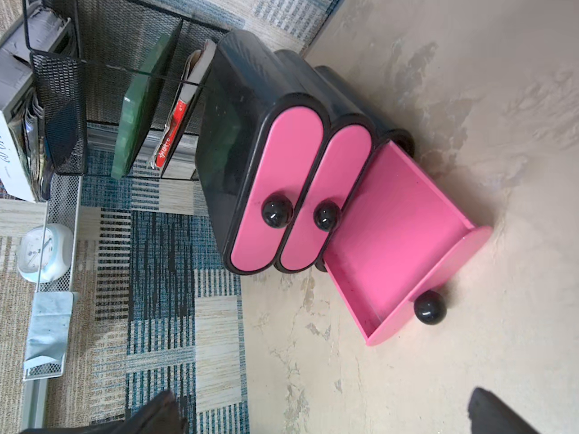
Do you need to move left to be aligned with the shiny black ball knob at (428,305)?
no
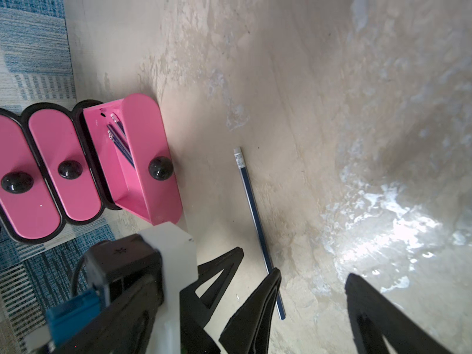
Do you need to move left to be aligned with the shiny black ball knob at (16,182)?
yes
